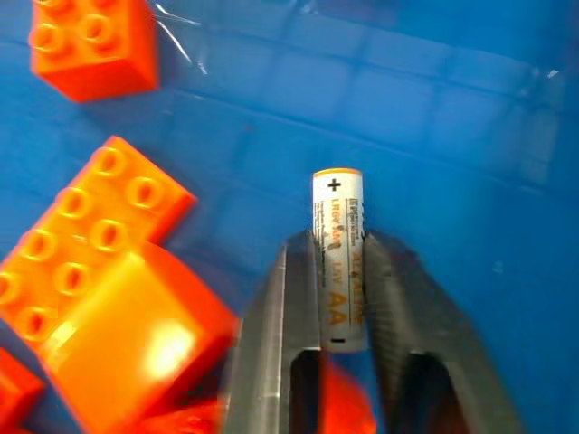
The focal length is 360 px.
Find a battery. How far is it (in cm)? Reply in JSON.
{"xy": [337, 257], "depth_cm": 9.3}
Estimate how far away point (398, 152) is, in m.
0.115
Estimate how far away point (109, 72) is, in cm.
11.7
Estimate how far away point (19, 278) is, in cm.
10.1
